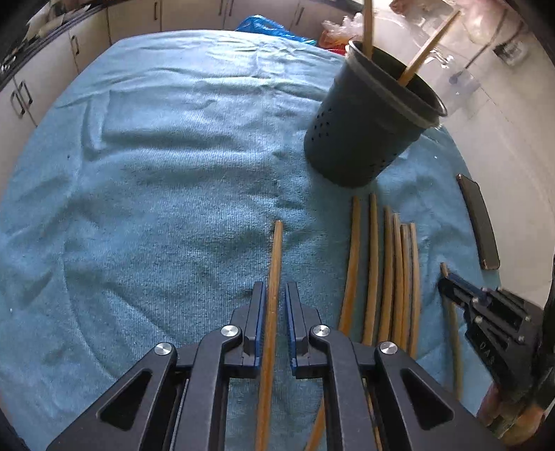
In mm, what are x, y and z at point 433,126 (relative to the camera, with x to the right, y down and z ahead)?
(103, -67, 105)

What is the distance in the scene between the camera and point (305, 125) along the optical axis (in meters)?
0.197

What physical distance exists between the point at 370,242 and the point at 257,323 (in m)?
0.116

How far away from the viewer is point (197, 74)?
195mm

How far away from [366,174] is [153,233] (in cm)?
16.2

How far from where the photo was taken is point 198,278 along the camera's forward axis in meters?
0.121

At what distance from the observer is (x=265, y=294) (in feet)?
0.372

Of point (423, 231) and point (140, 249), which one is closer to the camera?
point (140, 249)

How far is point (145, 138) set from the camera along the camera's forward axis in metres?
0.147

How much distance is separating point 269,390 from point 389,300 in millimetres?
108

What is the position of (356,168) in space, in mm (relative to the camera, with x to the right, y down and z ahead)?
(61, -44, 155)

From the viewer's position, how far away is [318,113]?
15.1 centimetres

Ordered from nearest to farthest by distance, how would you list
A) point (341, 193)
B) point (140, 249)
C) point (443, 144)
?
point (140, 249), point (341, 193), point (443, 144)

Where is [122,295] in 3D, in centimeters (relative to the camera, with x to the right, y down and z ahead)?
(-9.5, 4.2, 10.3)

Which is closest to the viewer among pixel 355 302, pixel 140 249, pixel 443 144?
pixel 140 249

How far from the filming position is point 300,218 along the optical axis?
0.504ft

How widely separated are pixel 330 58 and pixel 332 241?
35.2 cm

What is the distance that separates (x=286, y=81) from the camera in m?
0.223

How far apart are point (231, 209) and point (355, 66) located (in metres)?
0.122

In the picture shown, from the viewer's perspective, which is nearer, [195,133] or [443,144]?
[195,133]

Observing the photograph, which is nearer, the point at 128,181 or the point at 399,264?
the point at 128,181

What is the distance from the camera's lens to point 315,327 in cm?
8.1

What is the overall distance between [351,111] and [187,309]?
0.515 feet
